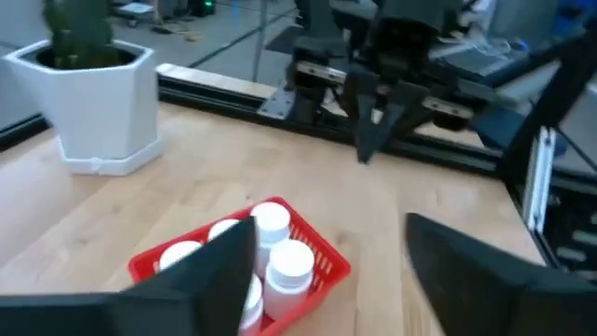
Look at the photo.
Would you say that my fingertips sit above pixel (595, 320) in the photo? yes
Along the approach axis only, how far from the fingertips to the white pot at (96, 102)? roughly 0.242 metres
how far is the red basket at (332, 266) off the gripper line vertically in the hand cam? down 0.120 metres
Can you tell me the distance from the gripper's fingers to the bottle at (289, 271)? roughly 0.136 metres
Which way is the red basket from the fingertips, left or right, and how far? right 0.018 metres
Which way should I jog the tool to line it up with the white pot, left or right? left
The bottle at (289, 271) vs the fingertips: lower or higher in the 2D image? lower
